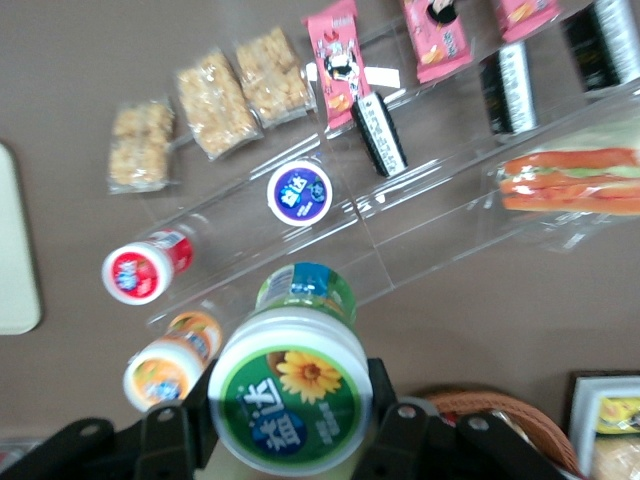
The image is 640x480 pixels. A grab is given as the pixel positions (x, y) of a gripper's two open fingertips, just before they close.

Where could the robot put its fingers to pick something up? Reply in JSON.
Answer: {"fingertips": [[108, 146], [181, 149]]}

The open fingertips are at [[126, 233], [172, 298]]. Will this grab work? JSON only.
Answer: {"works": true}

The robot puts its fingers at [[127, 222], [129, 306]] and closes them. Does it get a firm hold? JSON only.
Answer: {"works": true}

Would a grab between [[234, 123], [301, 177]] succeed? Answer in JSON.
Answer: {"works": false, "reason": "finger_hits_object"}

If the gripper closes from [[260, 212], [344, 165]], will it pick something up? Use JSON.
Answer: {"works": true}

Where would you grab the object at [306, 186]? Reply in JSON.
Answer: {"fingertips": [[269, 164], [333, 218]]}

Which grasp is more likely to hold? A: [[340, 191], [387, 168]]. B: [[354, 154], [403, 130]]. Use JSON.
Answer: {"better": "B", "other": "finger_hits_object"}

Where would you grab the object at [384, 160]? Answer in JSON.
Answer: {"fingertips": [[350, 148], [401, 126]]}

